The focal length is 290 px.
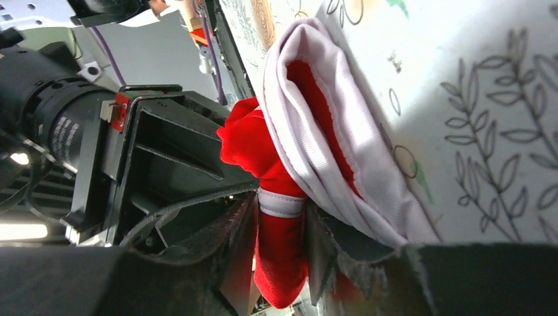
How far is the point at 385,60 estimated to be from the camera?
6.2 cm

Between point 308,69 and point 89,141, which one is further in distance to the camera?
point 89,141

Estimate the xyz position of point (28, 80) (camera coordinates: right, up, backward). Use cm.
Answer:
(-15.9, 5.1, -17.7)

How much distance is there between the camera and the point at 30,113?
0.569 feet

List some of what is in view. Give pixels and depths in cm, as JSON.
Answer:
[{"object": "underwear", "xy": [279, 251], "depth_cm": 11.3}]

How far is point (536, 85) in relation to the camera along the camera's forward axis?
0.035 m

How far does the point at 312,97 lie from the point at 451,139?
4.8 centimetres

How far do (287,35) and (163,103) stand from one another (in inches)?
3.51

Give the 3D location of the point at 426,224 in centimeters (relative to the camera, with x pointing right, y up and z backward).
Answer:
(3.5, -1.5, -6.8)

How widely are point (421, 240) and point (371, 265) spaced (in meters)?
0.035

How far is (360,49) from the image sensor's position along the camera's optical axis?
0.069m

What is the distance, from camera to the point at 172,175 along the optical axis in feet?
0.537

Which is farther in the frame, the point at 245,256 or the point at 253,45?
the point at 253,45

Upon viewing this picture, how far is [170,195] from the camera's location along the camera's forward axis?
168 mm

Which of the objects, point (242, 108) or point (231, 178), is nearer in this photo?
point (242, 108)

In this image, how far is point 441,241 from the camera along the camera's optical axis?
6.5 centimetres

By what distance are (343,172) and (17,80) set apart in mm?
212

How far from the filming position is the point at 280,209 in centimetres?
10.9
